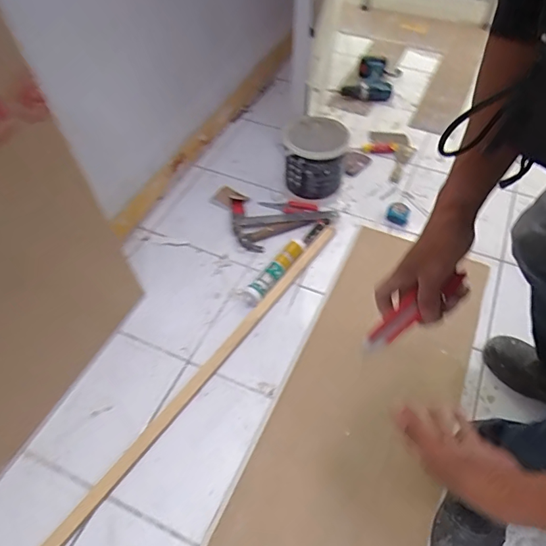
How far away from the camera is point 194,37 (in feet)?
3.001

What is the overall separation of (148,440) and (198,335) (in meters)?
0.262

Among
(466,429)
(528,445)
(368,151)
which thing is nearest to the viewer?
(466,429)

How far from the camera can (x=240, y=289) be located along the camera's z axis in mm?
1147

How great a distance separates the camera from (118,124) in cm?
85.0

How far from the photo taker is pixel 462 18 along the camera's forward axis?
1.928 metres

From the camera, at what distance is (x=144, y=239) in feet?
4.110

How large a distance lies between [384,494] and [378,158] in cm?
101.4

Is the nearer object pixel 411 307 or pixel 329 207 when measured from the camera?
pixel 411 307

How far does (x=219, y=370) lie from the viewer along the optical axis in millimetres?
1009

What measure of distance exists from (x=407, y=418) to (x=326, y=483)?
1.370ft

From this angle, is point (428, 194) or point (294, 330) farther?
point (428, 194)

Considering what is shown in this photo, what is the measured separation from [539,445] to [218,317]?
0.707m

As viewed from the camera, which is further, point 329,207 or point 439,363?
point 329,207

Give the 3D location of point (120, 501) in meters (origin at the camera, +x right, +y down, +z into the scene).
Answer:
(-0.279, 0.419, 0.834)

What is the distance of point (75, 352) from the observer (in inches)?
44.19

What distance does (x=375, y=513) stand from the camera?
821 millimetres

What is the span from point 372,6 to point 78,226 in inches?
69.84

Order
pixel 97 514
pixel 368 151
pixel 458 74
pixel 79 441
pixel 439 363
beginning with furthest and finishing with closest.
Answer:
1. pixel 458 74
2. pixel 368 151
3. pixel 439 363
4. pixel 79 441
5. pixel 97 514

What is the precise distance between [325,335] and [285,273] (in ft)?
0.635

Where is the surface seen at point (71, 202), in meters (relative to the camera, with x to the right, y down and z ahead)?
(-0.393, -0.138, 0.886)

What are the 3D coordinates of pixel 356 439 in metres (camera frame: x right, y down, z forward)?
(0.165, 0.331, 0.904)

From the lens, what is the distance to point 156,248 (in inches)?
47.56
